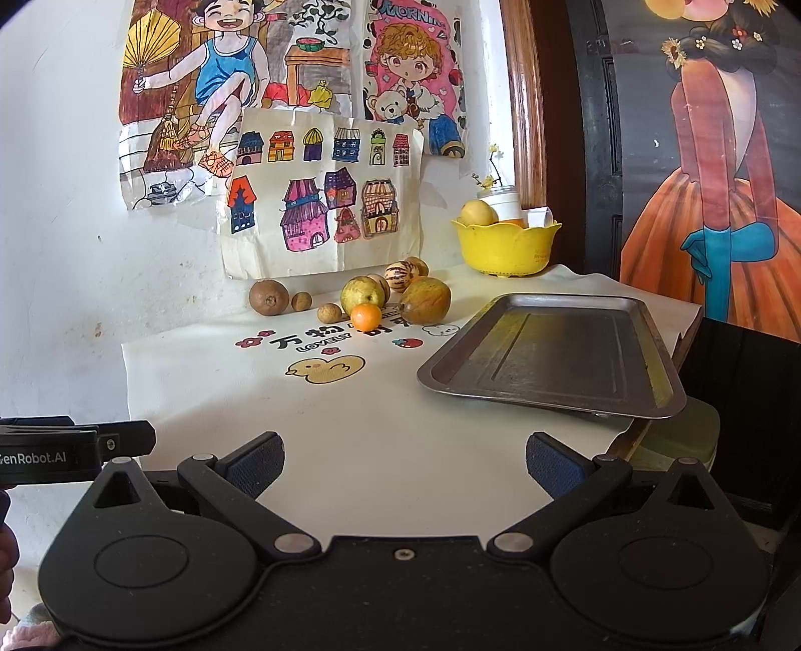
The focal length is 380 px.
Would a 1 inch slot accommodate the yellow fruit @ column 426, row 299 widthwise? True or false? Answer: False
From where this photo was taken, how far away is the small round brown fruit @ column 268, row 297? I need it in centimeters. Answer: Close to 47.0 centimeters.
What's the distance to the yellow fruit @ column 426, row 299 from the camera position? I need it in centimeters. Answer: That's 40.2 centimeters.
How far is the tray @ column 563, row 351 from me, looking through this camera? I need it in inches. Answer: Maybe 13.3 inches.
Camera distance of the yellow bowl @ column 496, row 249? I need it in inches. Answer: 24.4 inches from the camera.
